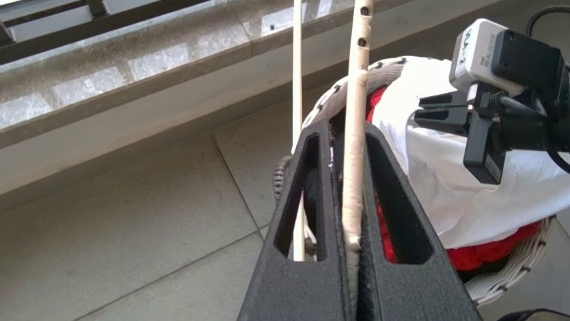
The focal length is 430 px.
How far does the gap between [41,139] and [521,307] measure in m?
0.939

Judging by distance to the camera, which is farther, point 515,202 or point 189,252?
point 189,252

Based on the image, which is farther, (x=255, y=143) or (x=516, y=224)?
(x=255, y=143)

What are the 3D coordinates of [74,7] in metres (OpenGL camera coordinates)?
(-0.303, 0.221, -0.631)

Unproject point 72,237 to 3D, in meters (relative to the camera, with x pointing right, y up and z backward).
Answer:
(-0.399, -0.143, -0.835)

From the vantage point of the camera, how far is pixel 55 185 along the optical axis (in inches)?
32.94

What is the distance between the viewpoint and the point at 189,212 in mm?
876

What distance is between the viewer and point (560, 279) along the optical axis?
2.947 feet

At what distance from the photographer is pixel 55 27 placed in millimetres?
611

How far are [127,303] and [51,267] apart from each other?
15.3 centimetres

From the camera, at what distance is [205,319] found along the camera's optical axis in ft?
2.669

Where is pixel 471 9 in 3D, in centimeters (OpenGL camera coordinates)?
(45.2, 36.7, -103.4)

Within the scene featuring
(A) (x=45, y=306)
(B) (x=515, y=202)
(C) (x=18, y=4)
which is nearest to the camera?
(B) (x=515, y=202)

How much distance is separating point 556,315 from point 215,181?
2.084 feet

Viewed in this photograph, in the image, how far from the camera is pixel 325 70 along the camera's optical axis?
95.2cm

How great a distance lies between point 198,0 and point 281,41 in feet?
0.494

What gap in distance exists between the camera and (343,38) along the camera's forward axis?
863 millimetres

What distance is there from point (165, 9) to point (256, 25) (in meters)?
0.146

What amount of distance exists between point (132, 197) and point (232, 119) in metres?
0.258

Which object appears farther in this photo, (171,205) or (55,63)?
(171,205)

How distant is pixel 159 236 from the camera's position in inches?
33.67

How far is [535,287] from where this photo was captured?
0.888 metres

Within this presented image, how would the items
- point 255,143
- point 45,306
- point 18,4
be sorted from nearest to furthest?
point 18,4
point 45,306
point 255,143
